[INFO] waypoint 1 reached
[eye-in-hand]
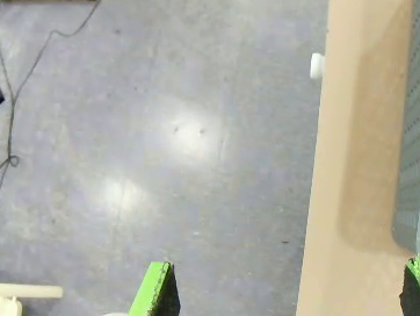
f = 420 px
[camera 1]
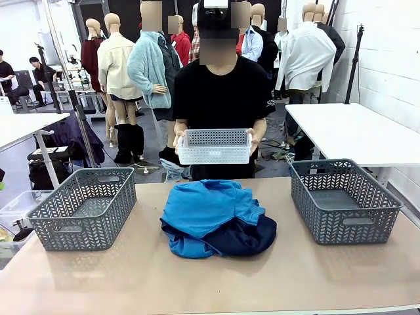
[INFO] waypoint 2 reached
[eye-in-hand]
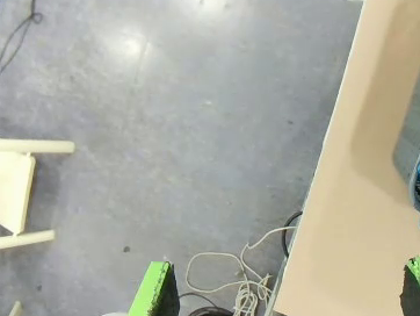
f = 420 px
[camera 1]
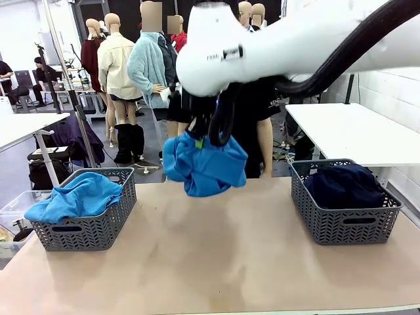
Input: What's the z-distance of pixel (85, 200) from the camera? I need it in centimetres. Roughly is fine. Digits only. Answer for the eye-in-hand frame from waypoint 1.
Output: 136
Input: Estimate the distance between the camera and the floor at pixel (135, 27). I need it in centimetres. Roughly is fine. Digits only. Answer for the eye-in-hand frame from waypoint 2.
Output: 136
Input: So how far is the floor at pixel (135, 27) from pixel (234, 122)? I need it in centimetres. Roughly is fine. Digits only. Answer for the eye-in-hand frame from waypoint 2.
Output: 47
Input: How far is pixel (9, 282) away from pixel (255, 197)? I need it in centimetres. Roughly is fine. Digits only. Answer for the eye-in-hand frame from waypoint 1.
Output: 96
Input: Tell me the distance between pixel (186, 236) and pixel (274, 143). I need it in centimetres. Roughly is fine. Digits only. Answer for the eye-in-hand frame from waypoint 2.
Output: 45
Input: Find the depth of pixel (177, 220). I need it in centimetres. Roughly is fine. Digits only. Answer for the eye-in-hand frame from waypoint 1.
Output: 128
